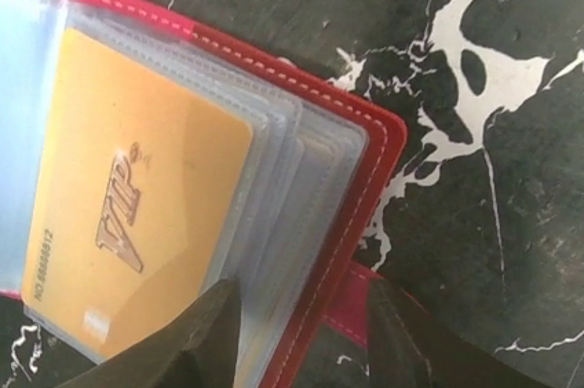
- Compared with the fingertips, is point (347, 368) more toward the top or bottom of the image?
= bottom
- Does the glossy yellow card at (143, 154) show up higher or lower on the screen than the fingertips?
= higher
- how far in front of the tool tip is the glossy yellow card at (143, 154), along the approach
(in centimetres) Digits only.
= 2.1
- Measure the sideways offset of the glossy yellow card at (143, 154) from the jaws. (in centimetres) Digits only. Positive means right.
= -3.7
